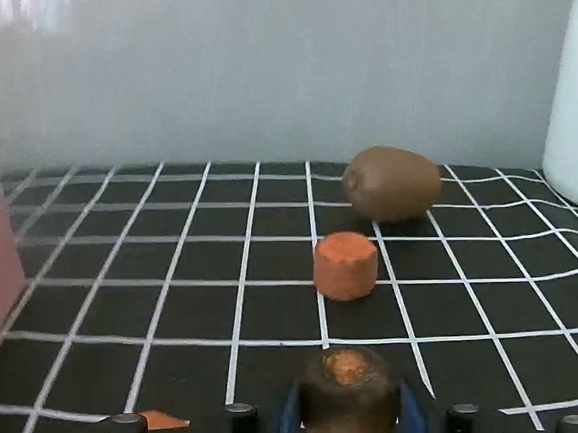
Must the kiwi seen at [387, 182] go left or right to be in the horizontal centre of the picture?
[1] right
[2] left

[2] left

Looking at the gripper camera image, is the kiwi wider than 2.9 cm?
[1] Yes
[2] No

[1] Yes

